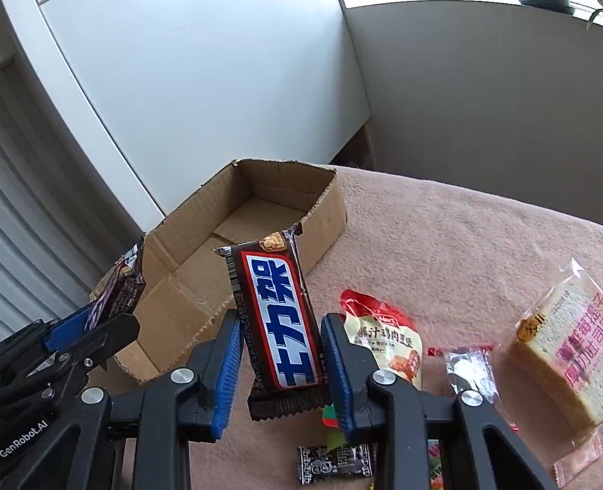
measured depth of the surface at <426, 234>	0.28 metres
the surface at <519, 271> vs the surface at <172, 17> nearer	The surface at <519, 271>
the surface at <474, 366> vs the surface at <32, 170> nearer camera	The surface at <474, 366>
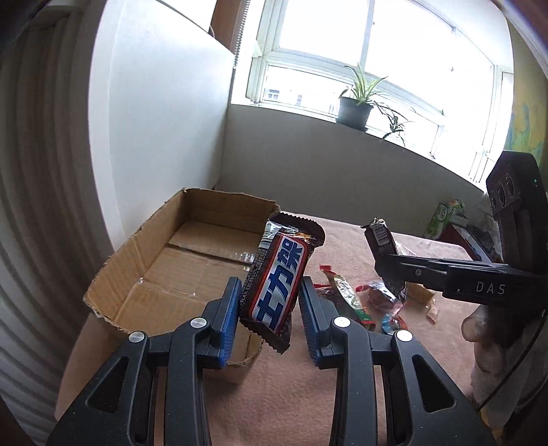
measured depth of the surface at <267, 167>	0.83 metres
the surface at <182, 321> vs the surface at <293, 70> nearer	The surface at <182, 321>
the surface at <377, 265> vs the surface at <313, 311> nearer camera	The surface at <313, 311>
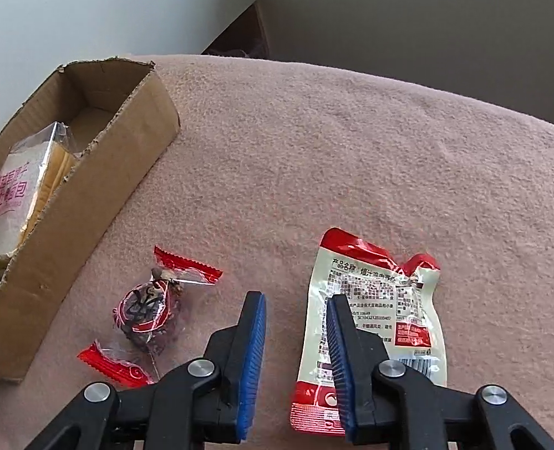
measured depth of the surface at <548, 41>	0.42 metres
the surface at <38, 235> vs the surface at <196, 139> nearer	The surface at <38, 235>
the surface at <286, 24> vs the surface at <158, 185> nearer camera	The surface at <158, 185>
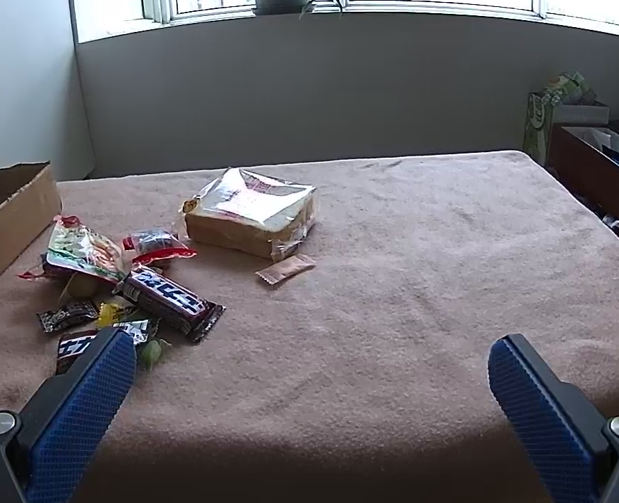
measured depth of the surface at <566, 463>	0.07 metres
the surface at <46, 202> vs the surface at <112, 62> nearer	The surface at <46, 202>
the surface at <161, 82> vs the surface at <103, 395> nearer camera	The surface at <103, 395>
